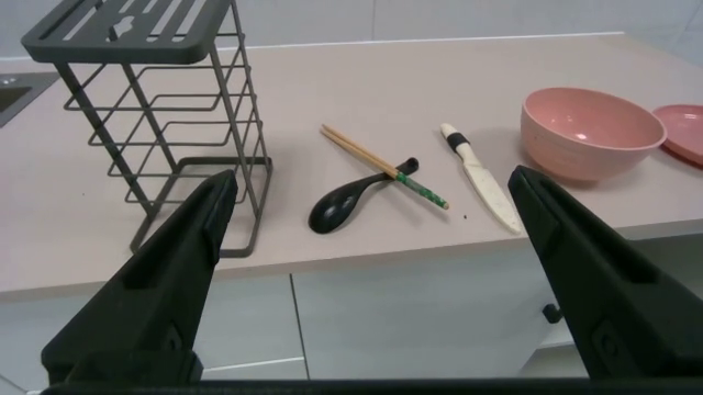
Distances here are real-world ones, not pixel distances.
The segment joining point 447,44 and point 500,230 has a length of 57.9 centimeters.
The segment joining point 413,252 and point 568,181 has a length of 23.1 centimeters.
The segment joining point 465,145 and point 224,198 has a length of 40.8 centimeters.
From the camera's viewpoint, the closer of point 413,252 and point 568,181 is point 413,252.
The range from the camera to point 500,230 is 37.0 centimeters.
